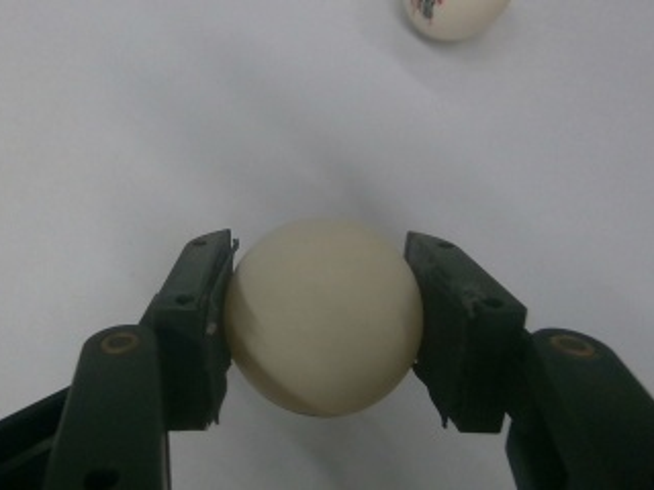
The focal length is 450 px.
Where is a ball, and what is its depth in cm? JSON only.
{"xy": [323, 297], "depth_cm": 7.5}
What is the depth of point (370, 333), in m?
0.074
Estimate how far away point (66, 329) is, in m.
0.147
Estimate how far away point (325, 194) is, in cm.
16.4
